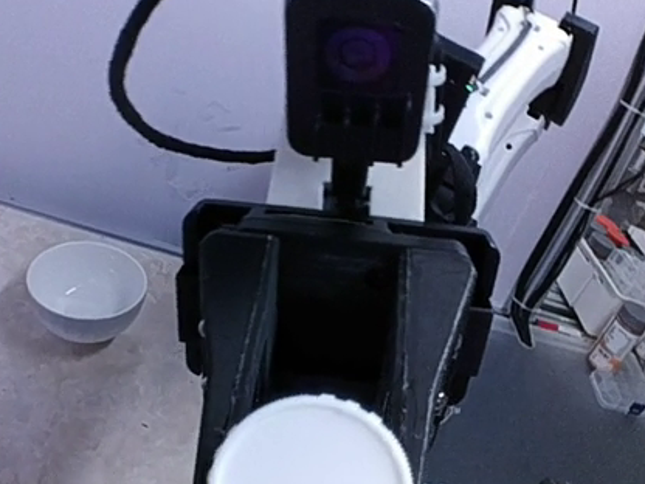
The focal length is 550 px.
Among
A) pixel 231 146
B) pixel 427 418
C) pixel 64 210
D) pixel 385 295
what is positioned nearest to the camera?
pixel 427 418

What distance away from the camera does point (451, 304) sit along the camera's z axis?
13.4cm

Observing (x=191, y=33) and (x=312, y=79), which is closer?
(x=312, y=79)

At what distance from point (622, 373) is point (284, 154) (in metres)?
0.74

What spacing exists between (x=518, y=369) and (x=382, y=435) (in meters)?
0.67

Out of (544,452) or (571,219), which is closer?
(544,452)

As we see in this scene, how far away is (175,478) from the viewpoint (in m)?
0.42

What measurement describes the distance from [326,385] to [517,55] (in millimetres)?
306

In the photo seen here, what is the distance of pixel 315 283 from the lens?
15.8cm

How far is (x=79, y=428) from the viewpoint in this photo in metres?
0.42

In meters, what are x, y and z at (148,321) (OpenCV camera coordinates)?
(-0.185, 0.085, 0.559)

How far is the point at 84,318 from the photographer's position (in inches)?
17.64

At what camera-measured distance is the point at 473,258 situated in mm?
168

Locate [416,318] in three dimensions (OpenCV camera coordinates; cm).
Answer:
(2.2, 1.8, 12.9)

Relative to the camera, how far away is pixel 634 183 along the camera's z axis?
648 mm

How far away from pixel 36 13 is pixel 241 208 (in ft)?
1.97

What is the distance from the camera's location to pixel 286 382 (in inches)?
6.70

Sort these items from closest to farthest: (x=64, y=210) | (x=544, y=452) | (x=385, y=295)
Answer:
(x=385, y=295), (x=544, y=452), (x=64, y=210)

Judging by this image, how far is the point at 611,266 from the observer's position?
79.9 centimetres

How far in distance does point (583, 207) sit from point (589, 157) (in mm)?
66

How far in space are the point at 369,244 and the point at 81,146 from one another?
644 mm

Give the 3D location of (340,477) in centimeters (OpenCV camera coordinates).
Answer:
(0.3, 3.3, 7.3)

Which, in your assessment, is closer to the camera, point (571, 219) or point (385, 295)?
point (385, 295)
